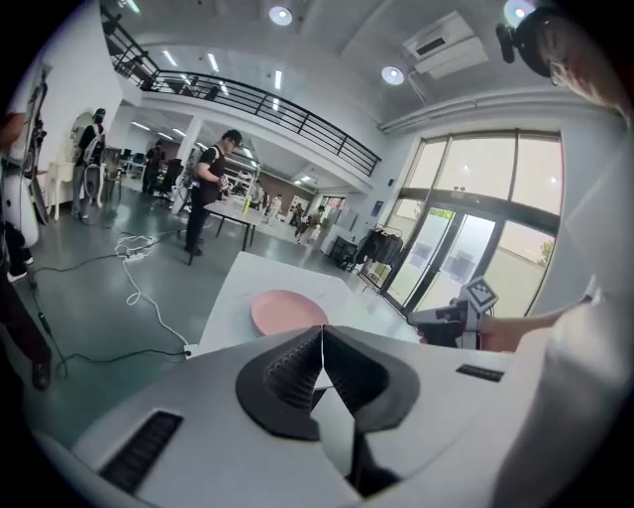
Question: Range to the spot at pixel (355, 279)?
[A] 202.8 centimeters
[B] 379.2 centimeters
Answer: B

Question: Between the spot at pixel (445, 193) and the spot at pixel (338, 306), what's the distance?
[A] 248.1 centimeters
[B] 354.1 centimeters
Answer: B

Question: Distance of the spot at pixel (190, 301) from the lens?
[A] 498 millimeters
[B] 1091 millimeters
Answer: B

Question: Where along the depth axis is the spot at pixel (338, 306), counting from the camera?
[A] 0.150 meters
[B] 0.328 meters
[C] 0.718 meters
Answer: C

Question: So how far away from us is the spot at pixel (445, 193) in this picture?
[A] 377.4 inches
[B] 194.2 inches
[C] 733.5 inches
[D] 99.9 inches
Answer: D

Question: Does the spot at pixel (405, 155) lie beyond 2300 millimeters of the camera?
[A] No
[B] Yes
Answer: B

